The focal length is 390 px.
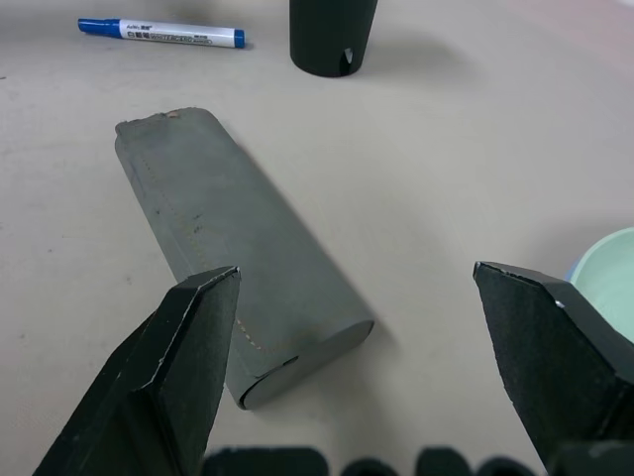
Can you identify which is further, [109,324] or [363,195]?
[363,195]

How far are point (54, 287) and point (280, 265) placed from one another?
0.094 metres

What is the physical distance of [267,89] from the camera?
0.261 metres

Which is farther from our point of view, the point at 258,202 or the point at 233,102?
the point at 233,102

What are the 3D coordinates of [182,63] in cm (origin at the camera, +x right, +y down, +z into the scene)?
(-9.0, -12.2, 27.2)

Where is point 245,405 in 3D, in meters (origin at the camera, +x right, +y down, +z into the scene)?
(-0.021, 0.052, 0.120)

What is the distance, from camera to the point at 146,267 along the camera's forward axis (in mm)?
170

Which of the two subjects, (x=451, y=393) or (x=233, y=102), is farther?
(x=233, y=102)

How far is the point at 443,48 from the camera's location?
326 mm

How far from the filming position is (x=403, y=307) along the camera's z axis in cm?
16.5

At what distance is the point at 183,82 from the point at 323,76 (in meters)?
0.096

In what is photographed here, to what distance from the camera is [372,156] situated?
22.7 cm

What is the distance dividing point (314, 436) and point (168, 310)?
85 millimetres

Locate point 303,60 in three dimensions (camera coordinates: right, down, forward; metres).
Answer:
(-0.006, -0.124, 0.274)

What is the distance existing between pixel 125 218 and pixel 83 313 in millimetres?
51

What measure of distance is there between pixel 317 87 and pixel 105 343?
0.670ft

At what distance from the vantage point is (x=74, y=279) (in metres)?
0.160

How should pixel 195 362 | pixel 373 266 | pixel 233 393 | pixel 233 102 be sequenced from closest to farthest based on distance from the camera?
pixel 195 362
pixel 233 393
pixel 373 266
pixel 233 102

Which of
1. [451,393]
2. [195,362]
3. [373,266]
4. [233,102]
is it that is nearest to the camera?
[195,362]

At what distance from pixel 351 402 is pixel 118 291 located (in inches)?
4.04

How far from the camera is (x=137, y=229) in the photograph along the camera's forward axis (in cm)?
18.2

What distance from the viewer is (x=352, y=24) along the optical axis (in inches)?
9.90

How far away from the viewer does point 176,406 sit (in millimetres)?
64
